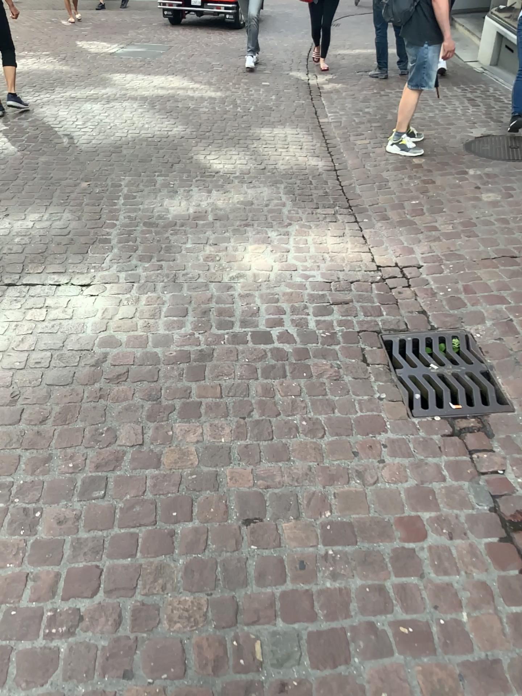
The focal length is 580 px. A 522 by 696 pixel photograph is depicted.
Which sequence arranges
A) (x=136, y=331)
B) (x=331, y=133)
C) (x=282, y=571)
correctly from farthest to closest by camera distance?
1. (x=331, y=133)
2. (x=136, y=331)
3. (x=282, y=571)

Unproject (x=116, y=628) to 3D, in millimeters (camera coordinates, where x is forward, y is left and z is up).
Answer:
(1417, 351, -706)

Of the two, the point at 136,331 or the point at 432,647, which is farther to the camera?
the point at 136,331

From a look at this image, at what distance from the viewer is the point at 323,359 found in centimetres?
234

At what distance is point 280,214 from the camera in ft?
11.4

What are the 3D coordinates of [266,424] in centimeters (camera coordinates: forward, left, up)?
(202, -2, -29)

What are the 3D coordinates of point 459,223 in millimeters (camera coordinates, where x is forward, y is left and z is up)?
(3322, -1148, 676)

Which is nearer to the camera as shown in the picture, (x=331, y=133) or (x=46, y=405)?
(x=46, y=405)

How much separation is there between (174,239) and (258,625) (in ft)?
7.17

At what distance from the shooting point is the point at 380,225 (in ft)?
11.0

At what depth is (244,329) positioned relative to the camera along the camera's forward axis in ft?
8.13

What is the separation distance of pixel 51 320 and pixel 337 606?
1678mm

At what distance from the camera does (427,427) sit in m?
2.04

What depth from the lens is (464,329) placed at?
2.50 meters

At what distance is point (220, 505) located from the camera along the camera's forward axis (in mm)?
1728

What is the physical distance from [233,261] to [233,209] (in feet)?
2.21

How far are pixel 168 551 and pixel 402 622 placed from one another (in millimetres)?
638

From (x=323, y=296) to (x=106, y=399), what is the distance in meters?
1.14

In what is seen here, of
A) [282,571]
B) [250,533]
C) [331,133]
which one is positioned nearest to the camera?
[282,571]

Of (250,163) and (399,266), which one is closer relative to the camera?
(399,266)

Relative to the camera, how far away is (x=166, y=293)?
2691 millimetres

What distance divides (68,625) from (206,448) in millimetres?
670

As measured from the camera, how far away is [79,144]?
4.51m
